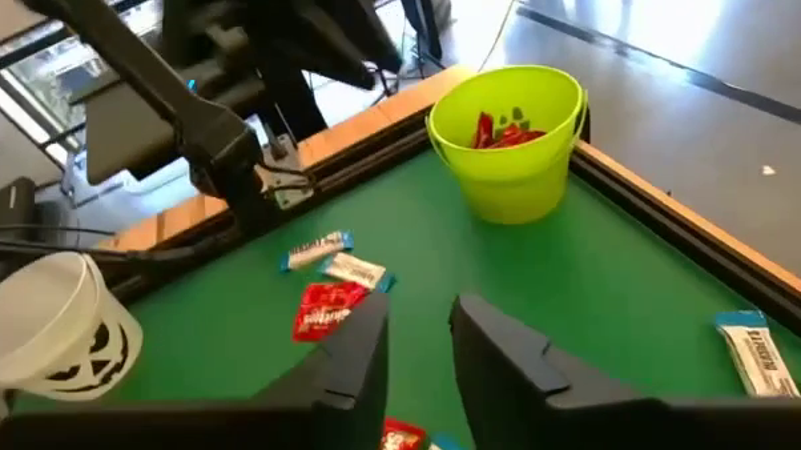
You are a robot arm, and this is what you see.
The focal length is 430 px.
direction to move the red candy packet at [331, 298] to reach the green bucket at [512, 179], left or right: right
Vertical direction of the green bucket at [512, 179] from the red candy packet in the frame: up
